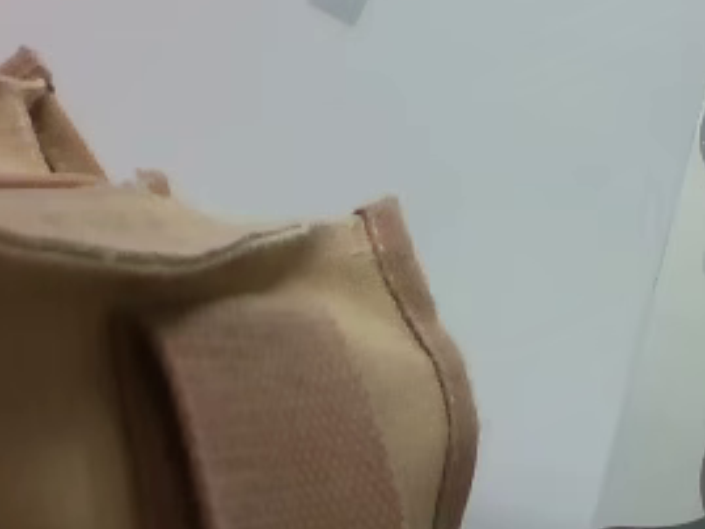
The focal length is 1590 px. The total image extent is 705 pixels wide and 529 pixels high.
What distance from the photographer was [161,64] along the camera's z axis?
0.90m

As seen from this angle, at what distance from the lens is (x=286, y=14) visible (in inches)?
35.43

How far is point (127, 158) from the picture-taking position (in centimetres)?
90.3

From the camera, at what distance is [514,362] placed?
938mm

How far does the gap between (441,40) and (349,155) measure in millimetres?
84

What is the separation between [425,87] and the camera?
910 millimetres

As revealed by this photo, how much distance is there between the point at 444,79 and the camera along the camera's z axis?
2.983 ft

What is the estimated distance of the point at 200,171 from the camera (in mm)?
909

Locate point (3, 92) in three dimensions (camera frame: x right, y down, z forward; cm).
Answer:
(-6.5, -3.2, 30.9)

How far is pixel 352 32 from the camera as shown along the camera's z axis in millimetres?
903

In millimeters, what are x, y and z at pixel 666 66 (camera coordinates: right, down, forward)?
(180, -114, 906)

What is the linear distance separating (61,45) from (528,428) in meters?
0.34

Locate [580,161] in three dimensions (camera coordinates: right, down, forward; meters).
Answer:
(0.132, -0.060, 0.918)

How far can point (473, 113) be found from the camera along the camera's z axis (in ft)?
3.00
